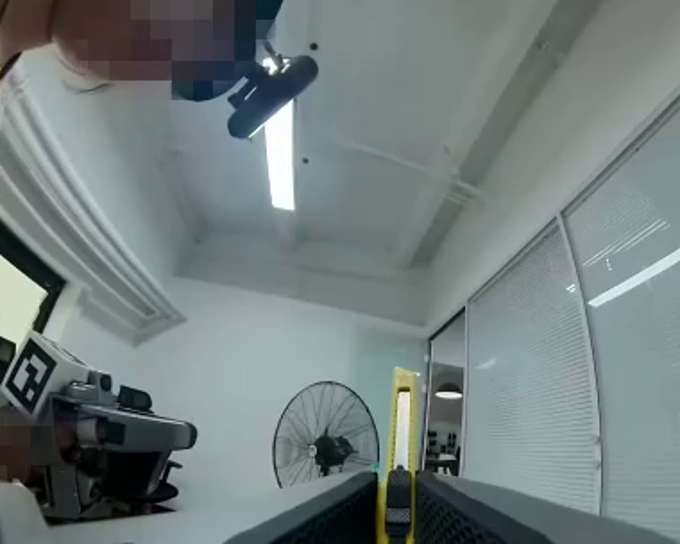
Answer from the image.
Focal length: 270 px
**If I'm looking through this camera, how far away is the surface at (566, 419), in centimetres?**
about 79.8 cm

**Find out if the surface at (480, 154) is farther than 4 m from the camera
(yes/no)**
no

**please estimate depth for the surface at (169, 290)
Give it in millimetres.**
about 3053 mm

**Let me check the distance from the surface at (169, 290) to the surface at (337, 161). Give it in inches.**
about 92.0 in

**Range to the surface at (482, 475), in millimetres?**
about 1201 mm

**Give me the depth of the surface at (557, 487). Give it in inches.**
about 26.4 in

